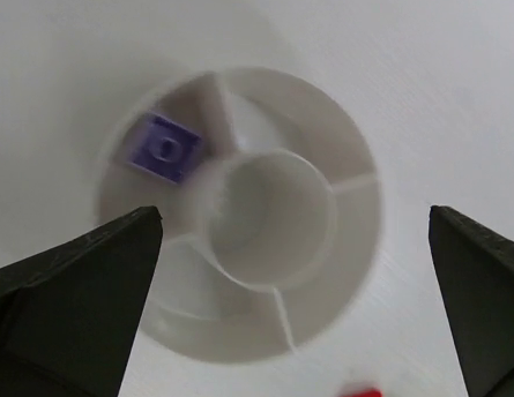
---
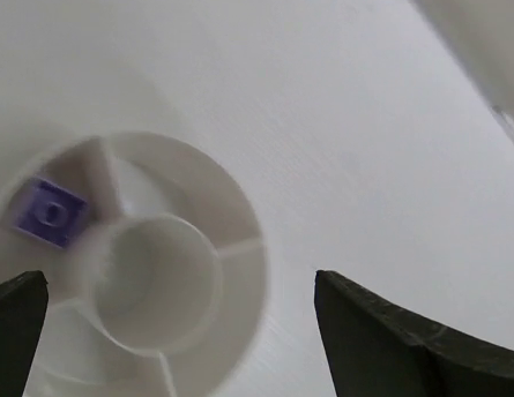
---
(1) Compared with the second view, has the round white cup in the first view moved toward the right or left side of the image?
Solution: right
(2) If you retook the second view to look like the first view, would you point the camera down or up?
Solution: down
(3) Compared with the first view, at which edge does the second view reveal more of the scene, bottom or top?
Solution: top
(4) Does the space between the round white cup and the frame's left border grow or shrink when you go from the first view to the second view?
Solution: shrink
